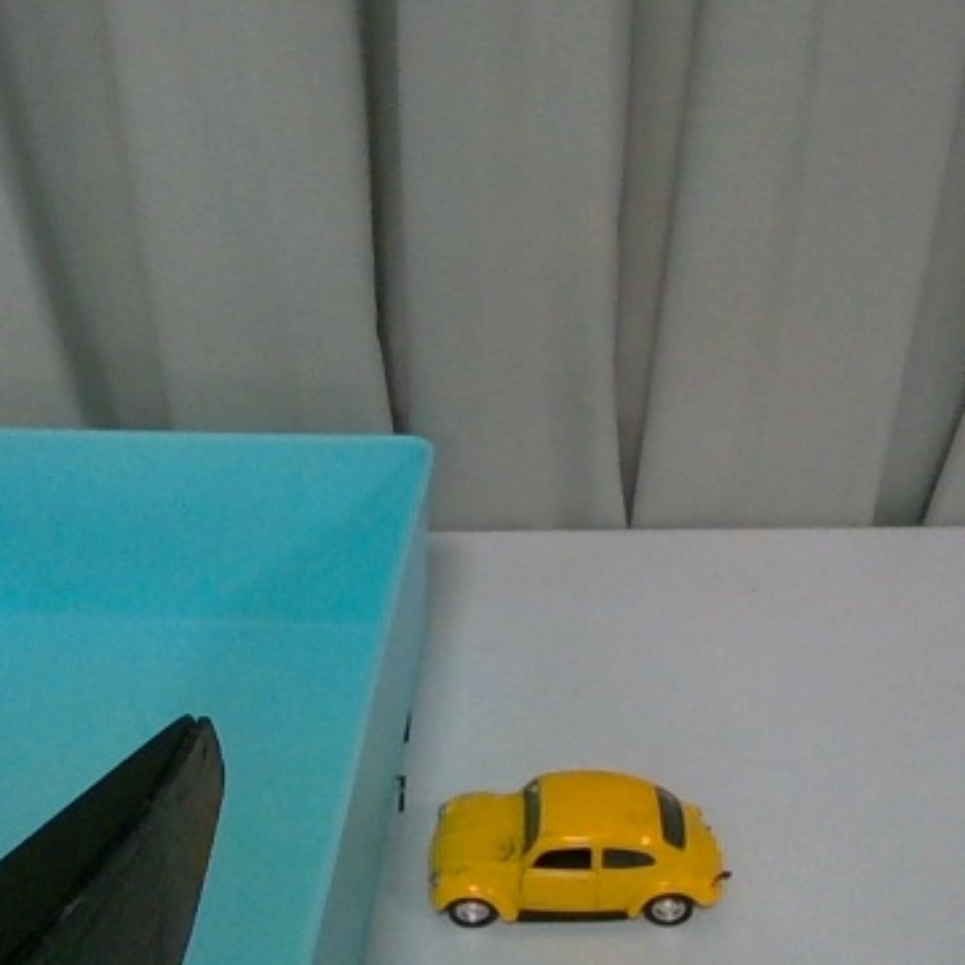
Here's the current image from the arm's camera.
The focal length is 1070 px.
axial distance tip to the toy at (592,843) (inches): 6.8
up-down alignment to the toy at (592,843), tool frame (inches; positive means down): 8.2
